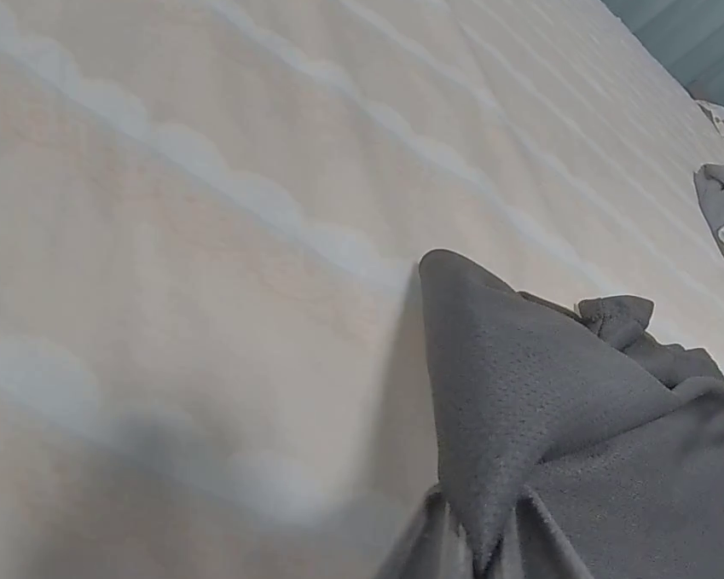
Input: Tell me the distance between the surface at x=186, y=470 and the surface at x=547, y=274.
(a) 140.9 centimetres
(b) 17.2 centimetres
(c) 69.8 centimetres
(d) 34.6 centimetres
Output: b
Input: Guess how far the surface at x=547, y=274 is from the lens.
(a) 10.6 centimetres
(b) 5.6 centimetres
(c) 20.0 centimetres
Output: c
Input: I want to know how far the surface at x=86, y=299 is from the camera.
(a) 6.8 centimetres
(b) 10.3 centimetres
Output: b
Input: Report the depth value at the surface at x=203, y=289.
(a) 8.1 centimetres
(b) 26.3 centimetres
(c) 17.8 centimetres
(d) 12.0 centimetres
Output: d
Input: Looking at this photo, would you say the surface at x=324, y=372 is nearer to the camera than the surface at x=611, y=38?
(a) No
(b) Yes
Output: b
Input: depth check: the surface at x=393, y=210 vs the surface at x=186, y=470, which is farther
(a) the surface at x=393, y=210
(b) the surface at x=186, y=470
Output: a
